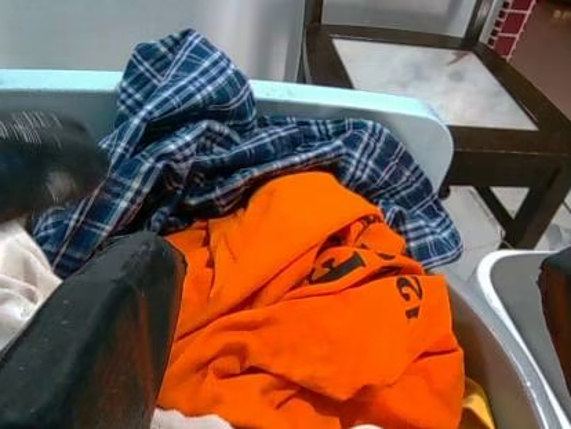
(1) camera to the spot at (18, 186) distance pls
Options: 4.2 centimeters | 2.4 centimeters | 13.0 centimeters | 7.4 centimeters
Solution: 13.0 centimeters
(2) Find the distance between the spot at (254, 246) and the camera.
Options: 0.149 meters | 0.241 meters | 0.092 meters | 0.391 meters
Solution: 0.241 meters
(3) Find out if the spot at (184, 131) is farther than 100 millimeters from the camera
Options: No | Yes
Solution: Yes
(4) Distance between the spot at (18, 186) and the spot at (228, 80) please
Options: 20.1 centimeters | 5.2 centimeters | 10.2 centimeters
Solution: 20.1 centimeters
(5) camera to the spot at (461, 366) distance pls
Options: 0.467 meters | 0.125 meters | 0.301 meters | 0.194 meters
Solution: 0.301 meters
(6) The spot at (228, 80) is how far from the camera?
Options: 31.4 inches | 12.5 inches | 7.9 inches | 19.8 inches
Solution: 12.5 inches
